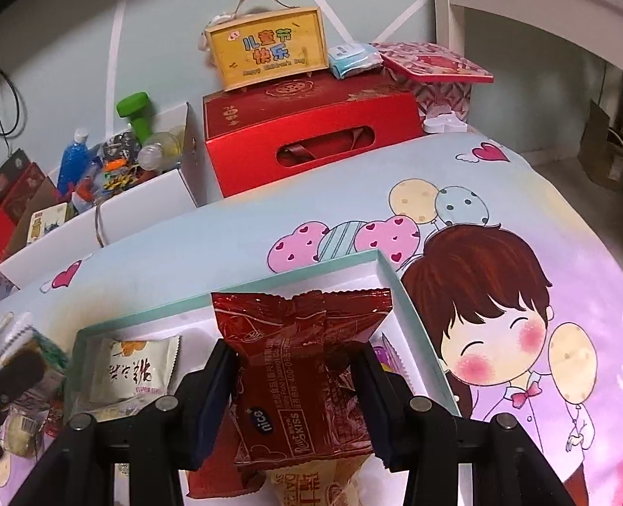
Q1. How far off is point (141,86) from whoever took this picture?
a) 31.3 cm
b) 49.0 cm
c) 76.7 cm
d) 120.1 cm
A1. b

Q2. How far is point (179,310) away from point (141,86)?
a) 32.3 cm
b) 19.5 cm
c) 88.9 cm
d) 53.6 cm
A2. d

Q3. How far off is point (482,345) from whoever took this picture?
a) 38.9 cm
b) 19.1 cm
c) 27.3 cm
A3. b

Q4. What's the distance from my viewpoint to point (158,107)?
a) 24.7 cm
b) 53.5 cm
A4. b

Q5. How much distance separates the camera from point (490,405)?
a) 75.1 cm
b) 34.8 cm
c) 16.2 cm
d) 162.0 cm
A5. c

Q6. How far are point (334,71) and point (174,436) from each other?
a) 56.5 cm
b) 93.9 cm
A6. a

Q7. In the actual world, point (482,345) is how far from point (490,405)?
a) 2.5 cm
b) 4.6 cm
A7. b

